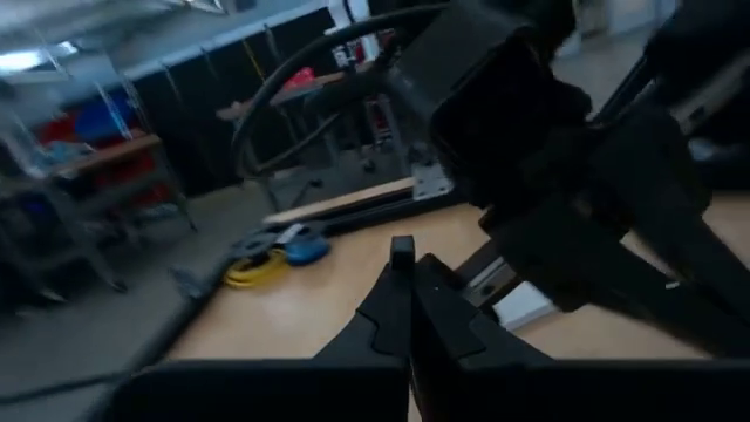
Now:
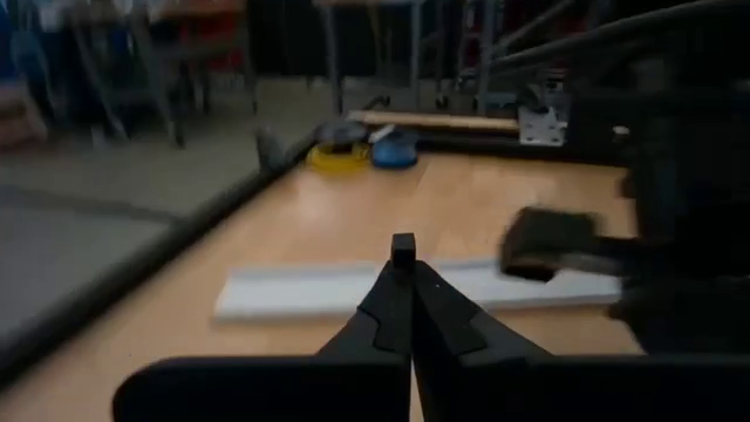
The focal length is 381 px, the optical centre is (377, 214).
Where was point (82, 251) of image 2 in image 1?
out of view
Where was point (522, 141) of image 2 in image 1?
[415, 198]
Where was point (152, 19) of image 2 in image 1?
[65, 178]
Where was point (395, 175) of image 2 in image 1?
[315, 266]
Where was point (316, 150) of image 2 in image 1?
[233, 270]
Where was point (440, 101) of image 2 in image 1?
[367, 165]
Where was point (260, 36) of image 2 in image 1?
[181, 161]
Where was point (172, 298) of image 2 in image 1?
out of view
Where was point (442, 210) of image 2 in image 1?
[356, 289]
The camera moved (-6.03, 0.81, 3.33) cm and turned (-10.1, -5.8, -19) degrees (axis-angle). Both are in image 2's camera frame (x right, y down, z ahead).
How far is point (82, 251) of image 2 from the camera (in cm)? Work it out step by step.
Same point in image 1: out of view, so can't triangulate
Estimated depth ≈ 169.4 cm
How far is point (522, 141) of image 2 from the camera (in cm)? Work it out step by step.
Same point in image 1: (415, 198)
Lens distortion: small
Without the rotation = (415, 198) rotated by (10.1, 5.8, 19) degrees = (470, 150)
Disparity in x = 470 - 522 = -52 px
Pixels from centre = 470 - 377 = 93 px
Depth = (focal length · move right - pixels from centre · move ahead) / disparity = (381 · (-6.03) - 93 · 3.33) / (-52) = (-2297.43 - 309.69) / (-52) = -2607.12 / (-52) = 50.1 cm
